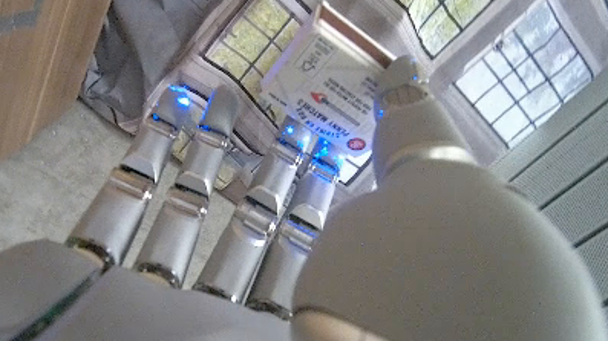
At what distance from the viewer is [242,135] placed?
0.702 metres

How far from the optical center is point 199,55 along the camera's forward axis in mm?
621

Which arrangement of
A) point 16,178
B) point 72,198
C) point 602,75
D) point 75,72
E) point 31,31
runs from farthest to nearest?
point 602,75 → point 75,72 → point 72,198 → point 16,178 → point 31,31

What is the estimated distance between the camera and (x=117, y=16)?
61.4cm

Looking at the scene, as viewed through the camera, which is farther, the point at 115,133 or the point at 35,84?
the point at 115,133

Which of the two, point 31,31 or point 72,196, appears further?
point 72,196

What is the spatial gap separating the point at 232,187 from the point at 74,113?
1.166ft

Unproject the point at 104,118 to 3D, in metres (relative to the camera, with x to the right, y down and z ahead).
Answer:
(-0.420, -0.103, 0.666)

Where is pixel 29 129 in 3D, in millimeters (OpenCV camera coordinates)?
(-455, -67, 500)

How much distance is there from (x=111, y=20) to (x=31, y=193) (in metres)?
0.349

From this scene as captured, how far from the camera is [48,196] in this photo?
449mm

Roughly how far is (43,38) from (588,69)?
0.878 meters

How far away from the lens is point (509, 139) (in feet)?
2.543

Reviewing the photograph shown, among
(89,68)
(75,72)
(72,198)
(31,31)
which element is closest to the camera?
(31,31)

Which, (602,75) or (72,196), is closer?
(72,196)

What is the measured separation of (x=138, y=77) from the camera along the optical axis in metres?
0.656

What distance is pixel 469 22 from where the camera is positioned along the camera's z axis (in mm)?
644

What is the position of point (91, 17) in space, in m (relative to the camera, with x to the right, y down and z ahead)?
(-0.342, -0.228, 0.517)

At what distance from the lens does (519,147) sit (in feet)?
2.582

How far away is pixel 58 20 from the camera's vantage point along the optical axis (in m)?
0.422

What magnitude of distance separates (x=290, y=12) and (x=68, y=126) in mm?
440

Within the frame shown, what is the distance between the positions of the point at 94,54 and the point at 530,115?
84.6 cm

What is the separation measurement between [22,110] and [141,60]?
0.238m
